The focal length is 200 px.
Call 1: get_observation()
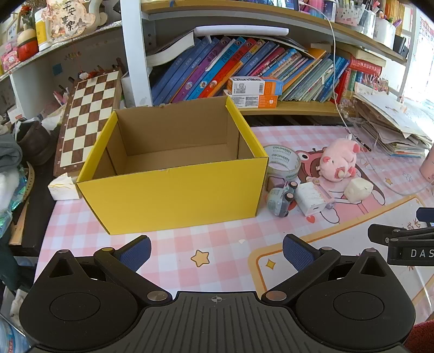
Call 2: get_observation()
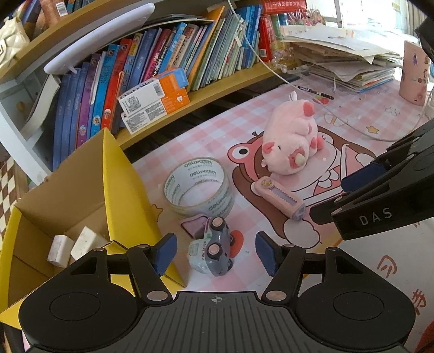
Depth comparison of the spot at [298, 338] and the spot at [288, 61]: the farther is the spot at [288, 61].
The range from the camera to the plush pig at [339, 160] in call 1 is 34.5 cm.
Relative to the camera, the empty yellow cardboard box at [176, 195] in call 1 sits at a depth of 25.1 cm.
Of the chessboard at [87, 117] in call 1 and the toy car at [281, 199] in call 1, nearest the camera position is the toy car.
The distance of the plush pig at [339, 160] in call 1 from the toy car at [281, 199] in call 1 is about 17.0 cm.
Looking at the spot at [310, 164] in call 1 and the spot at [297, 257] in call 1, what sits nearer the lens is the spot at [297, 257] in call 1.
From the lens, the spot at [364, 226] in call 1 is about 29.6 cm away.
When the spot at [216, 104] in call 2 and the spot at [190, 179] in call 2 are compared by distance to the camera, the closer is the spot at [190, 179] in call 2.
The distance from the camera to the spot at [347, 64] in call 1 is 48.4 cm.
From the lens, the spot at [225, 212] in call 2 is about 24.3 cm away.
